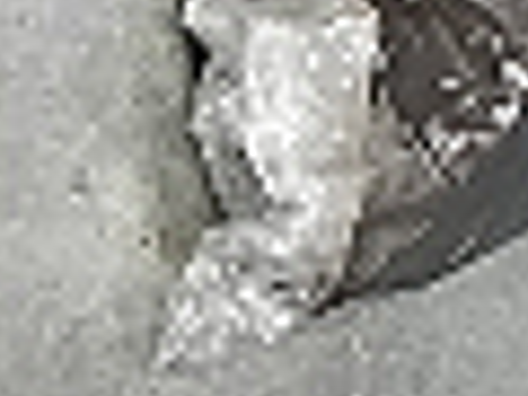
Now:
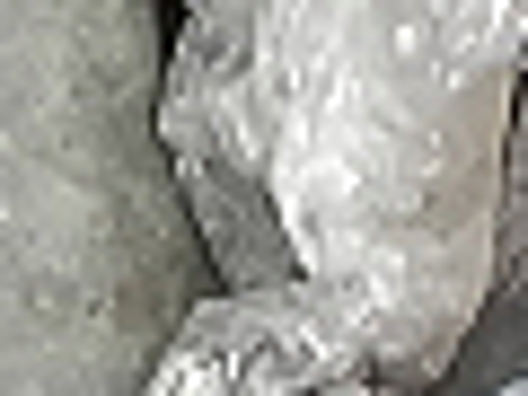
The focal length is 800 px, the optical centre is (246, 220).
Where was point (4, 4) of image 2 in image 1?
[97, 47]
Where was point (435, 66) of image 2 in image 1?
[332, 74]
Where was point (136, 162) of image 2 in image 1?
[174, 148]
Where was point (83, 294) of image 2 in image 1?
[136, 231]
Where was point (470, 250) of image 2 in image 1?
[355, 177]
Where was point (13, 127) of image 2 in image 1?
[98, 122]
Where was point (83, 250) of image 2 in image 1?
[138, 203]
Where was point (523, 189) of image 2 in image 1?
[381, 140]
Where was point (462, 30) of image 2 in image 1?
[342, 53]
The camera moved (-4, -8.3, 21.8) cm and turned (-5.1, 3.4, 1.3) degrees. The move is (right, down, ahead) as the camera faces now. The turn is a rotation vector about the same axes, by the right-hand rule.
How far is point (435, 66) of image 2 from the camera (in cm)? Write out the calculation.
Match in image 1: (332, 74)
Lens distortion: small
Corrected for the turn = (332, 74) rotated by (5.1, -3.4, -1.3) degrees = (281, -2)
Parallax in x = 281 - 435 = -154 px
Pixels from centre = 281 - 246 = 35 px
Depth = (focal length · move right - pixels from centre · move ahead) / parallax = (800 · (-4) - 35 · 21.8) / (-154) = (-3200 - 763) / (-154) = -3963 / (-154) = 25.7 cm
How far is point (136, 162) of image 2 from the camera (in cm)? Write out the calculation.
Match in image 1: (174, 148)
Lens distortion: small
Corrected for the turn = (174, 148) rotated by (5.1, -3.4, -1.3) degrees = (122, 77)
Parallax in y = 77 - 162 = -85 px
Pixels from centre = 77 - 220 = -143 px
Depth = (focal length · move down - pixels from centre · move ahead) / parallax = (800 · (-8.3) - (-143) · 21.8) / (-85) = (-6640 - (-3117.4)) / (-85) = -3522.6 / (-85) = 41.4 cm
